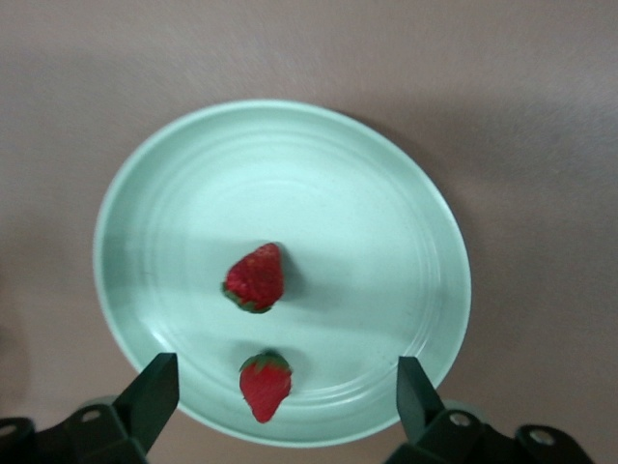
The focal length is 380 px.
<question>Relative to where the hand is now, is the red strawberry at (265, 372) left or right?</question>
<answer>From the hand's current position, the red strawberry at (265, 372) is to the left.</answer>
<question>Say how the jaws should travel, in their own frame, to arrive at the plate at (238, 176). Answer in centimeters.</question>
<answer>Using the gripper's own axes, the move from the fingertips to the plate at (238, 176) is 2.8 centimeters to the left, 9.0 centimeters up and 4.1 centimeters forward.</answer>
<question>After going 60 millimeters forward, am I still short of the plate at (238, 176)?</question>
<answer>Nope</answer>
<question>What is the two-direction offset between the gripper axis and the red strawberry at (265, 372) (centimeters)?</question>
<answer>The alignment correction needed for the red strawberry at (265, 372) in the tool frame is 1.8 centimeters to the left and 2.4 centimeters down.</answer>
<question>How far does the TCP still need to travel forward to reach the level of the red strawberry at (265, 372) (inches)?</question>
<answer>In the pointing direction, the distance still to close between the jaws and the red strawberry at (265, 372) is 2.2 inches.</answer>
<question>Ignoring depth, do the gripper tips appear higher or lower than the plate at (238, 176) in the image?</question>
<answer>The gripper tips are lower in the image.</answer>
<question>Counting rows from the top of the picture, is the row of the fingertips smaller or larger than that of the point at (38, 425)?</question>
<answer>The row number is smaller for the fingertips.</answer>
